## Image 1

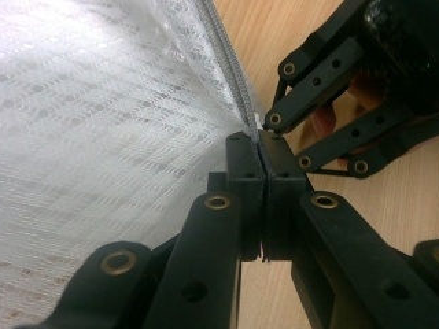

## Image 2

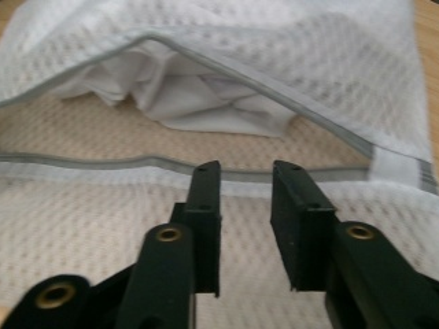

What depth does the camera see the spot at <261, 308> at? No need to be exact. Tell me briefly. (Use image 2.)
Looks like 13 centimeters.
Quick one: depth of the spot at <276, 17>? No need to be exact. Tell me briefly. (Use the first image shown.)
About 24 centimeters.
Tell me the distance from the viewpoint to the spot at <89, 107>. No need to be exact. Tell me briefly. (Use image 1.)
Approximately 16 centimeters.
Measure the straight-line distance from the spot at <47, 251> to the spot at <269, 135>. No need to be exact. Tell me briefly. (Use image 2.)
About 14 centimeters apart.
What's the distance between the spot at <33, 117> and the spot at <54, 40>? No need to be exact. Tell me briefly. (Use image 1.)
Around 5 centimeters.
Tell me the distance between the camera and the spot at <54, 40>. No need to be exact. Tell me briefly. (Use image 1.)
17 centimeters from the camera.
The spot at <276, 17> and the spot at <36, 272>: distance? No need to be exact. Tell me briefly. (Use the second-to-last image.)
Best guess: 24 centimeters.
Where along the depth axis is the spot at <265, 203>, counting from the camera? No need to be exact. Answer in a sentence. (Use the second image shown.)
The camera is 16 centimeters from the spot at <265, 203>.
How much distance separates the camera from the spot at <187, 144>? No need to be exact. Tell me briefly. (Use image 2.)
Roughly 18 centimeters from the viewpoint.
